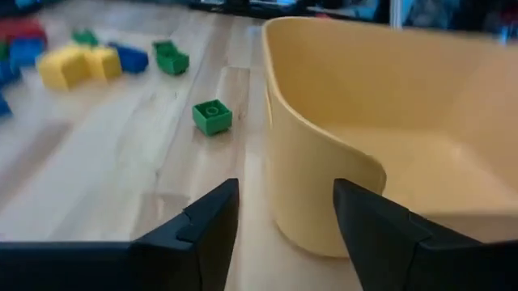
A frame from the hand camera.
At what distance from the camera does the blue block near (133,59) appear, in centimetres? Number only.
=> 34.1
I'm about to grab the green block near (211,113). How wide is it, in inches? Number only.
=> 1.5
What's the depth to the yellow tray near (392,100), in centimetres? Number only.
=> 29.7
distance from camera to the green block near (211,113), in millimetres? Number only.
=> 274
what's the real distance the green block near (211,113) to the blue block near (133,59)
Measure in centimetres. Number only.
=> 15.5
